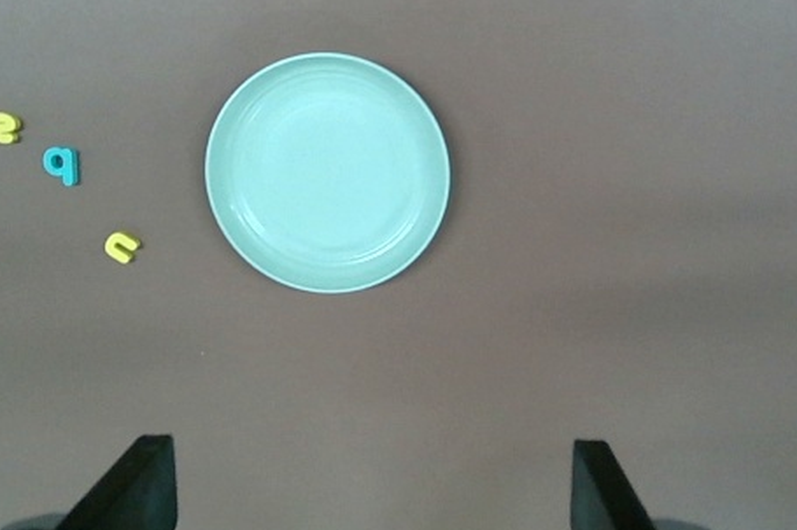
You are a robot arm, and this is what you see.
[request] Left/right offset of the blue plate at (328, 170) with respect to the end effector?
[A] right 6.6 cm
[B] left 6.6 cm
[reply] B
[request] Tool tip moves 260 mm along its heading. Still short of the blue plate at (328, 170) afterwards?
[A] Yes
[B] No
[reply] A
